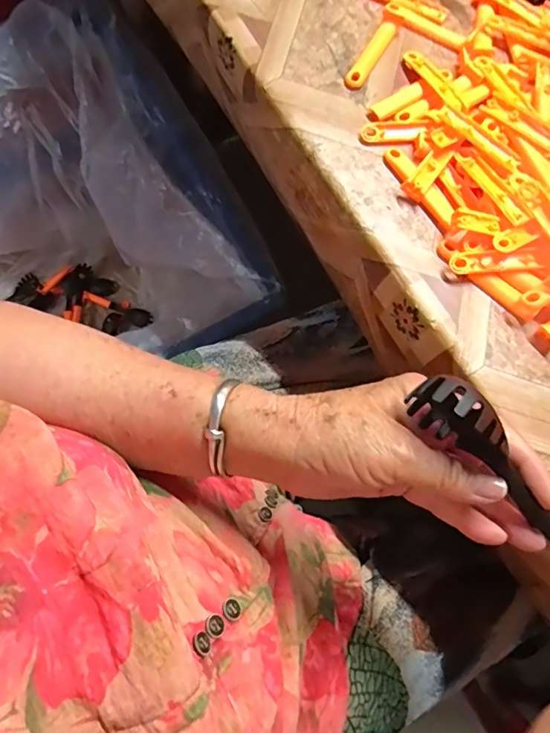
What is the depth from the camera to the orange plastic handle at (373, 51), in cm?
38.0
